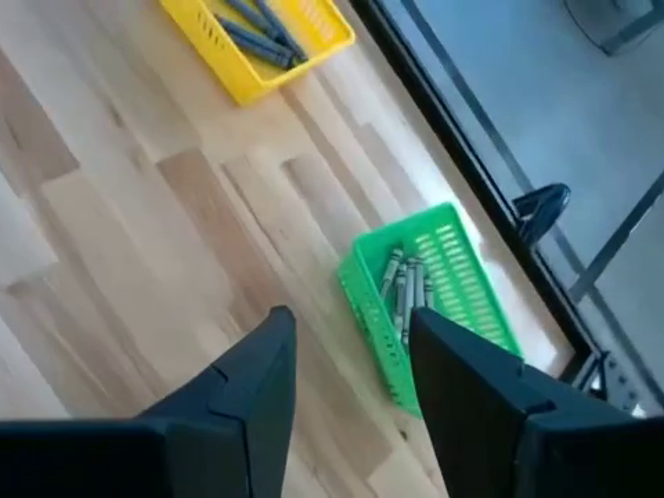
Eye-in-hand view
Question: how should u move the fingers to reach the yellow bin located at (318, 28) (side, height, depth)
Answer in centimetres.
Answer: left: 1.0, then up: 9.9, then forward: 33.9

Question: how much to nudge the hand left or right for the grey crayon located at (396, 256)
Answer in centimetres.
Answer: right: 5.9

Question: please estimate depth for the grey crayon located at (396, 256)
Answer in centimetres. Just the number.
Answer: 39.8

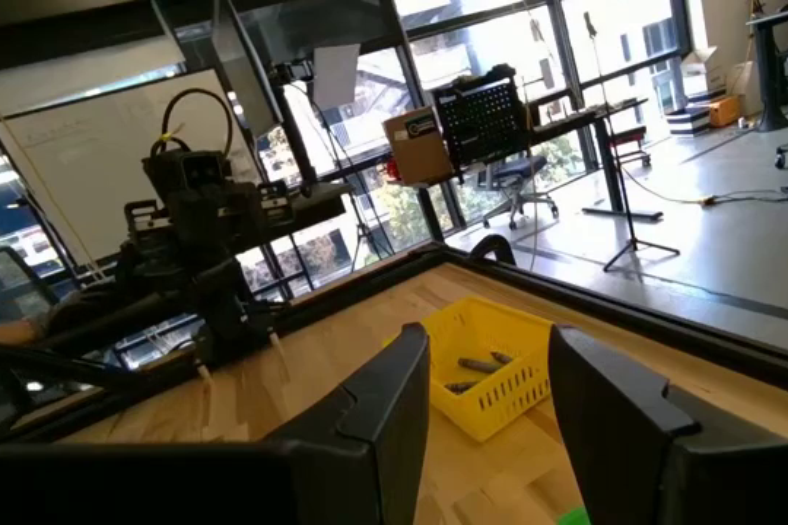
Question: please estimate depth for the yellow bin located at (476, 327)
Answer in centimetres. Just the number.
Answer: 50.6

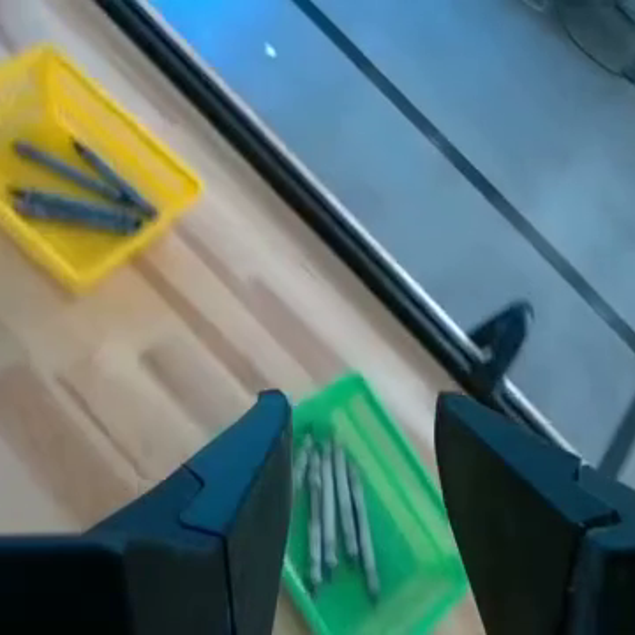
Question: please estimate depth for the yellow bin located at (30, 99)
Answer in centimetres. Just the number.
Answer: 40.3

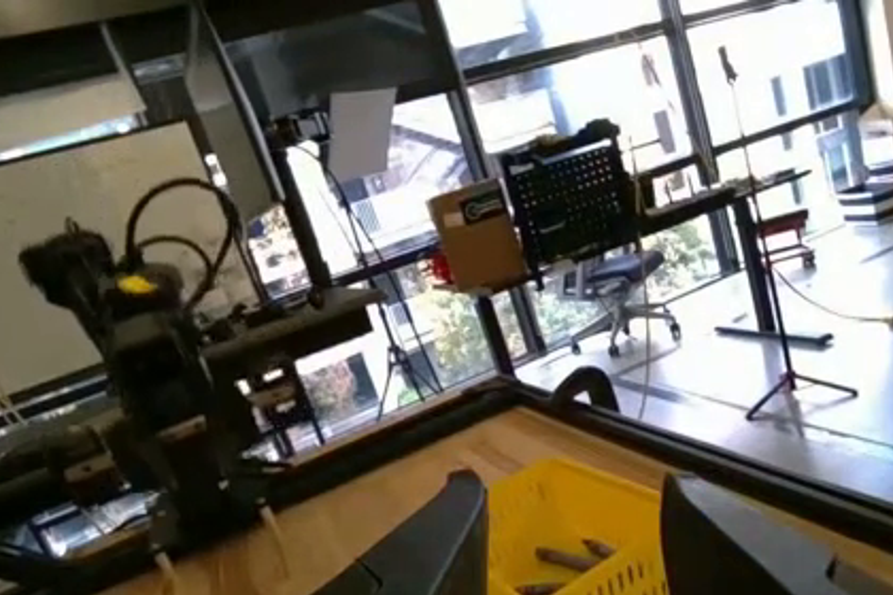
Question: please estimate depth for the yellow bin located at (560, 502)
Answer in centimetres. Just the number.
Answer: 50.7

